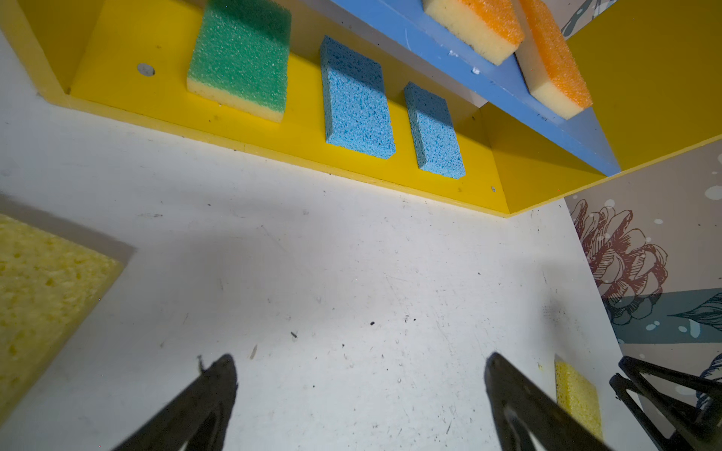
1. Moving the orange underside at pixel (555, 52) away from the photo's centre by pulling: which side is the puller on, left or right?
Right.
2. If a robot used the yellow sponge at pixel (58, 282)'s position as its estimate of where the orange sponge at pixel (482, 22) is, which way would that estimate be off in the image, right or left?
Left.
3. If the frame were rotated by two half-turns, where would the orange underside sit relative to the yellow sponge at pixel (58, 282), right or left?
Right.
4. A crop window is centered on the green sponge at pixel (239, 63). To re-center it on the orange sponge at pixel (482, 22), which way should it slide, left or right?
Right.
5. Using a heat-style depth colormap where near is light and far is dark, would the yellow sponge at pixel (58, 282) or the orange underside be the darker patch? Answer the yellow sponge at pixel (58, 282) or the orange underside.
The orange underside.
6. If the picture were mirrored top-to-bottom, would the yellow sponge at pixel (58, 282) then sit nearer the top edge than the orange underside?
Yes.
